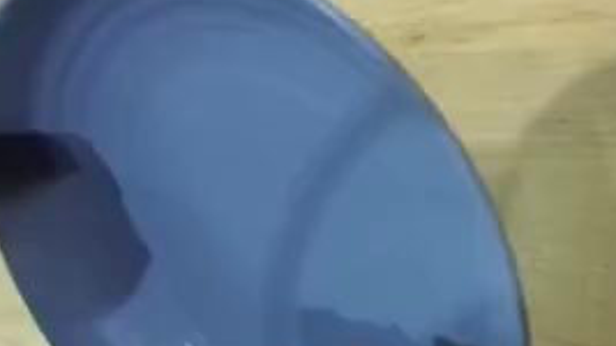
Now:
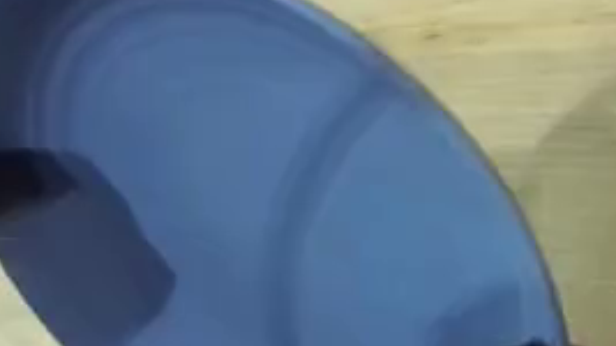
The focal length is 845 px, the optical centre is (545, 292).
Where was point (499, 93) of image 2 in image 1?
[482, 89]
